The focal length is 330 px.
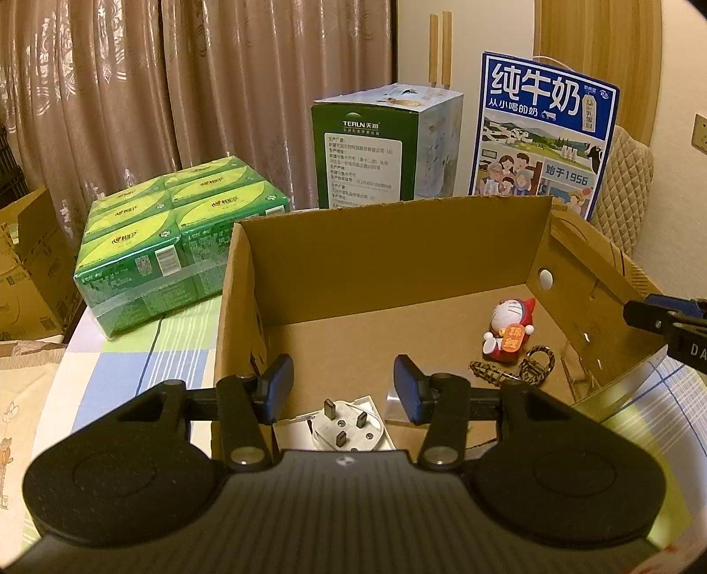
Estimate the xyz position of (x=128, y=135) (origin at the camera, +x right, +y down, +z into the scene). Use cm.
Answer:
(-89.5, -60.4, 104.8)

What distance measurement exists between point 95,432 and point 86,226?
43.1 cm

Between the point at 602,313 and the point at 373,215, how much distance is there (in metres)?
0.251

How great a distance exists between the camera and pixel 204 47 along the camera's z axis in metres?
0.908

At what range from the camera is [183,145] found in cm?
108.1

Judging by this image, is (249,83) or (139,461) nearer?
(139,461)

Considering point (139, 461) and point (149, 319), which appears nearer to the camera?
point (139, 461)

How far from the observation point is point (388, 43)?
3.335ft

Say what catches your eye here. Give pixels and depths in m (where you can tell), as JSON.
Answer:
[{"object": "brown patterned keychain", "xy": [531, 375]}, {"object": "white plug", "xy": [347, 431]}, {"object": "open cardboard box", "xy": [398, 248], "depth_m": 0.310}]

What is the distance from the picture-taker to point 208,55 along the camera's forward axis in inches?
36.41

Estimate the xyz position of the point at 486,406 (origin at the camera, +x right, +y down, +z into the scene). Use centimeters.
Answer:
(4.3, 3.8, 8.8)

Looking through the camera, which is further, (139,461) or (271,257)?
(271,257)

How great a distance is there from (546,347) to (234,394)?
31.7 cm

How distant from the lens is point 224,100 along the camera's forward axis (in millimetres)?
1061

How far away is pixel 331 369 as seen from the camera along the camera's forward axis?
0.991ft

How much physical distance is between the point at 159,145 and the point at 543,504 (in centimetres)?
148.6

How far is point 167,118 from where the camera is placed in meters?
1.048

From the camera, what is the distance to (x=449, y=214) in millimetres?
297
